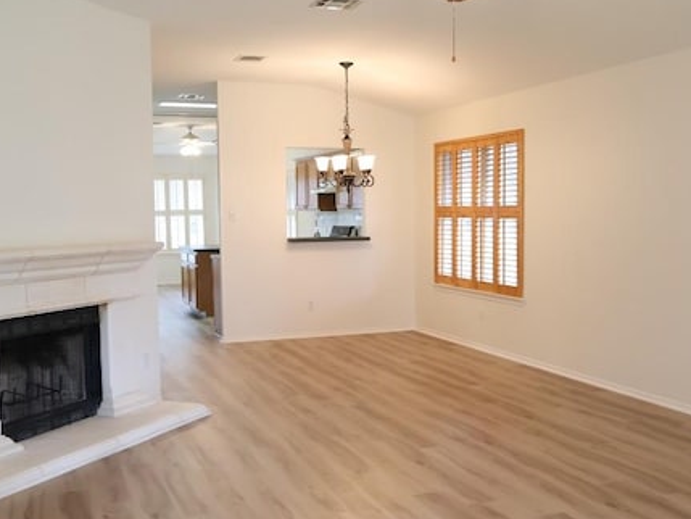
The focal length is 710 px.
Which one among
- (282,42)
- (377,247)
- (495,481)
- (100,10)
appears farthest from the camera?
(377,247)

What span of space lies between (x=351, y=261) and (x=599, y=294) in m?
3.29

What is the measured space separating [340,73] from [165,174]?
25.9 ft

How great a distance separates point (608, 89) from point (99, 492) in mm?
4654

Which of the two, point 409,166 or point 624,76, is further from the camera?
point 409,166

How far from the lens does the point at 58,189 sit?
14.9 ft

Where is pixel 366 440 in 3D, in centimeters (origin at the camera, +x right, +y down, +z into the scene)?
(13, 114, 447)

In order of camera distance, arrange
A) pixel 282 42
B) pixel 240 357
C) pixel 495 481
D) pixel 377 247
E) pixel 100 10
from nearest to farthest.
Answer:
pixel 495 481
pixel 100 10
pixel 282 42
pixel 240 357
pixel 377 247

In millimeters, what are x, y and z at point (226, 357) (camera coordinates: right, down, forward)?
(-1186, 974, 7132)

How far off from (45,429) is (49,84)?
7.00 ft

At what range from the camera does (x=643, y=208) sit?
5.32 metres

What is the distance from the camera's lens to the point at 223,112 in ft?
25.2

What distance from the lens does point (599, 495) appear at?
11.5 ft

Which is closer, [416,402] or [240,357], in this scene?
[416,402]

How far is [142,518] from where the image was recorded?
338 cm

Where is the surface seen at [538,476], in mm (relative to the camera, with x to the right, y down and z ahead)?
(1049, 1176, 3803)

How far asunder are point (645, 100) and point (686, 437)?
247cm

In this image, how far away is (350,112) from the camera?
8.22m

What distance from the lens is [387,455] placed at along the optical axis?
420 cm

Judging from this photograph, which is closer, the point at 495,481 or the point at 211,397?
the point at 495,481

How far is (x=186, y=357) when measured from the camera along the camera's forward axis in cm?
715

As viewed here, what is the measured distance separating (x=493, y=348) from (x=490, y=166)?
6.04 ft

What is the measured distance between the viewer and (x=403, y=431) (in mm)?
4650
